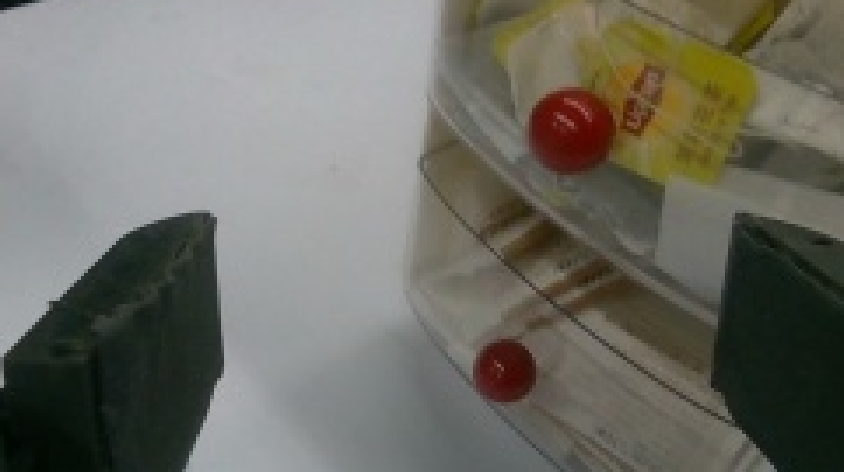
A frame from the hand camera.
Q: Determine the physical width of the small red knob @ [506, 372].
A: 16 mm
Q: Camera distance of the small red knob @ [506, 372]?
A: 204 mm
